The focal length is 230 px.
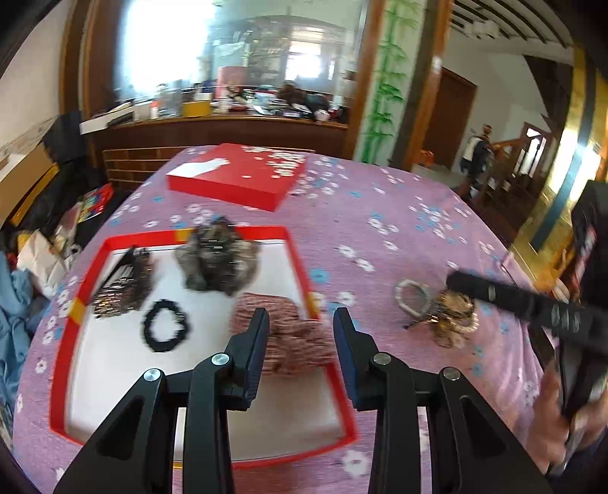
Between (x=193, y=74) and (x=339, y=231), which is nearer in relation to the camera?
(x=339, y=231)

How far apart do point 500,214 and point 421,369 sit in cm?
285.4

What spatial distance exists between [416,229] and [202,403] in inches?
17.93

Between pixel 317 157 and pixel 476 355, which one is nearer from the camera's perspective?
pixel 476 355

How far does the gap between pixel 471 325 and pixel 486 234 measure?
37.8 centimetres

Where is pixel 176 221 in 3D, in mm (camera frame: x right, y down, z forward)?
(-200, -53, 333)

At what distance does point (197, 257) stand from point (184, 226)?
0.468 feet

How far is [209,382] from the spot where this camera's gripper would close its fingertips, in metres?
0.073

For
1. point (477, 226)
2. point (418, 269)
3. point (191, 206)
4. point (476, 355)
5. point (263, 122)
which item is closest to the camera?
point (476, 355)

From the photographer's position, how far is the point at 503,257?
0.405 m

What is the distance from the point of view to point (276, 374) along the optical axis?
167mm

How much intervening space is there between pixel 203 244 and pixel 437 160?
4777 millimetres

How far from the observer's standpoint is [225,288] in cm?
22.5

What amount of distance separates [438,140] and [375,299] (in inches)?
182.57

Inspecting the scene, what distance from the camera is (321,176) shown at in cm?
53.2

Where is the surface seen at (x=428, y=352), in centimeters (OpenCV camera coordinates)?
(14.4, 11.2, 22.1)

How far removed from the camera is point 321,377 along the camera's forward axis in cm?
18.8

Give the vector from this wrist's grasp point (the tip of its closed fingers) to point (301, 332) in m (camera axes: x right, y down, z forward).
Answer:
(0.000, 0.028, 0.050)

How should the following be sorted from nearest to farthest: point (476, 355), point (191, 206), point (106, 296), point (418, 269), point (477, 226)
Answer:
1. point (106, 296)
2. point (476, 355)
3. point (418, 269)
4. point (191, 206)
5. point (477, 226)

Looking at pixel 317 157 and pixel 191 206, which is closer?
pixel 191 206

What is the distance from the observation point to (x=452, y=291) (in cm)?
14.0

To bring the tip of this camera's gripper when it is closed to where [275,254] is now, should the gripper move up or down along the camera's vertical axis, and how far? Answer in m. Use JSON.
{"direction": "up", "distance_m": 0.035}

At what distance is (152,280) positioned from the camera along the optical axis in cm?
23.2

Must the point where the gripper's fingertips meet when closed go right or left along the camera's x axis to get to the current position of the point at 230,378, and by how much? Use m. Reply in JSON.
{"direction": "left", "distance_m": 0.026}

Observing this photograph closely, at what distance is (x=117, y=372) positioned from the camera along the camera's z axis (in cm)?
14.6

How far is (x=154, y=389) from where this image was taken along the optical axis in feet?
0.185

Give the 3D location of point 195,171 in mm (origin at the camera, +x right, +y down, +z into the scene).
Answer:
(-208, -160, 400)
